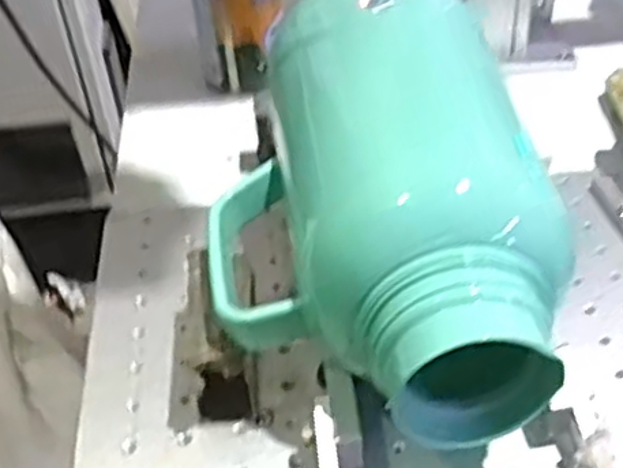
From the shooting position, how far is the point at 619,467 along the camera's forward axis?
376 mm

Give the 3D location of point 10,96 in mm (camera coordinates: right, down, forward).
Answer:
(-389, -184, 1259)

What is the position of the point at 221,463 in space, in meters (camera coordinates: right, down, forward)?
(-0.038, 0.107, 0.404)

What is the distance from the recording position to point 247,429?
0.416 m

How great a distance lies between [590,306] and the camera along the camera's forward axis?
457 millimetres

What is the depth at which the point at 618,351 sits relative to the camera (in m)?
0.434

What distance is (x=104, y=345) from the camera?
0.466 meters

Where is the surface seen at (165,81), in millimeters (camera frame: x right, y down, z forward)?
(-103, -116, 687)

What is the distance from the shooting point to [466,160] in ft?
1.234

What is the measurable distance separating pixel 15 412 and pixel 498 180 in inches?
18.80

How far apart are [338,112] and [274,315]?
115 mm

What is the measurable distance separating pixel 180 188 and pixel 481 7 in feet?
0.898

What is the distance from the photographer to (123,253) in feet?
1.716

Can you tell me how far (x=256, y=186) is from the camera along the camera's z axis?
1.476ft

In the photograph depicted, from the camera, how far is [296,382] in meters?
0.435
